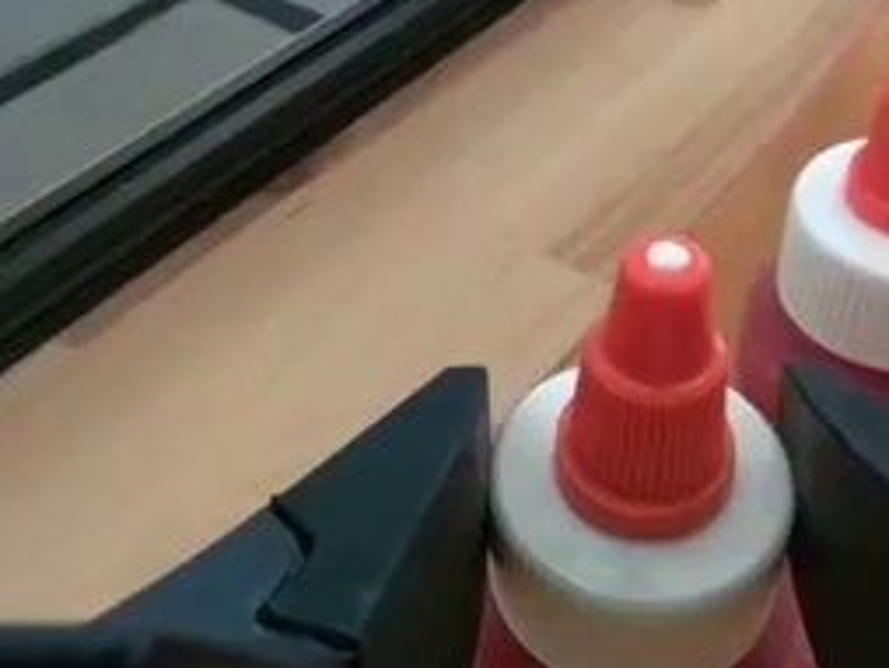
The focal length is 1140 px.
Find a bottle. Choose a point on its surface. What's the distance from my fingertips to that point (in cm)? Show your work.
Where the fingertips would meet: pixel (644, 422), depth: about 11.0 cm
Bottle: pixel (638, 638), depth: about 9.2 cm
Forward = object depth - fingertip depth = 9.2 - 11.0 = -1.8 cm
Right of the fingertips: about -0.2 cm
Down from the fingertips: about 1.5 cm
Total distance = sqrt(forward^2 + right^2 + down^2) = sqrt((-1.8)^2 + (-0.2)^2 + 1.5^2) = 2.4 cm
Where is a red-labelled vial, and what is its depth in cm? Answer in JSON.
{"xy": [887, 288], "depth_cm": 12.3}
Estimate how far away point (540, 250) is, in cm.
26.8
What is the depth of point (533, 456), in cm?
9.8
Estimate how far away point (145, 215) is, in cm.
26.5
